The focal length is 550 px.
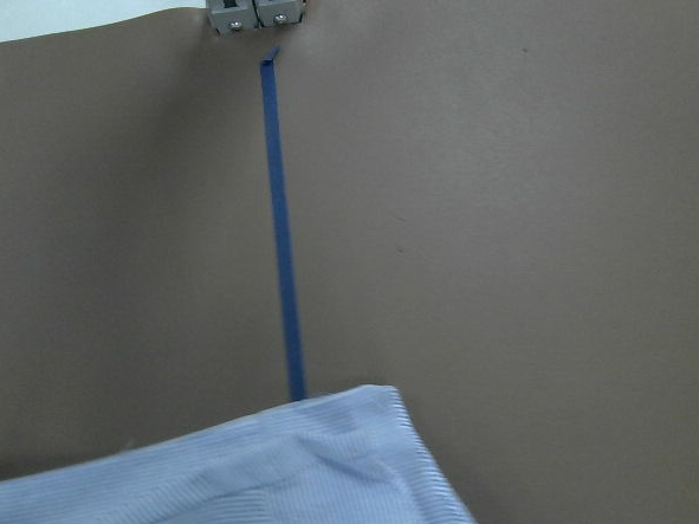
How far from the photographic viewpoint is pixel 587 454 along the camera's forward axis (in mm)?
297

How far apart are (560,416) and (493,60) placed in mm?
242

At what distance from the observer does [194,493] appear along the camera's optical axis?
0.300 meters

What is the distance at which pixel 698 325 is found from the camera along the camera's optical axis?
317 mm

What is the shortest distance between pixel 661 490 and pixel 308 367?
20.1 centimetres

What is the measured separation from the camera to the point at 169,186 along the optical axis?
1.201 ft

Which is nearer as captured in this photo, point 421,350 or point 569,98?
point 421,350

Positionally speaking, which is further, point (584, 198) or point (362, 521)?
point (584, 198)

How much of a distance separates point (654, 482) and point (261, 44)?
37.3 cm

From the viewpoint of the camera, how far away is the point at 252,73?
1.285ft

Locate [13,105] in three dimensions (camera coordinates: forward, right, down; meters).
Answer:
(0.396, -0.244, -0.113)

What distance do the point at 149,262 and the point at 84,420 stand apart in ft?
0.333

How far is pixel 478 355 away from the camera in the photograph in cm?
31.9

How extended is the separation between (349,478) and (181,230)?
186 mm

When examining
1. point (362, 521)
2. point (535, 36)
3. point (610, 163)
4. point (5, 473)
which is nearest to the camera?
point (362, 521)

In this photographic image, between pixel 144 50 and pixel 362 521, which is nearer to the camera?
pixel 362 521

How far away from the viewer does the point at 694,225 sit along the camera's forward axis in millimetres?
337

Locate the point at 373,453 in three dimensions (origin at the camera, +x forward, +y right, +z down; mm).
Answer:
(303, 13, 106)

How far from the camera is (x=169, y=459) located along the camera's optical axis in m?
0.307

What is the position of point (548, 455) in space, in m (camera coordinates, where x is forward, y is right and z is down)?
(0.299, 0.109, 0.106)

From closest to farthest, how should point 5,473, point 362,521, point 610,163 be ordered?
point 362,521, point 5,473, point 610,163

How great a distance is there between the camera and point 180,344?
1.084ft

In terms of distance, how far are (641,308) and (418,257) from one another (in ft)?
0.440
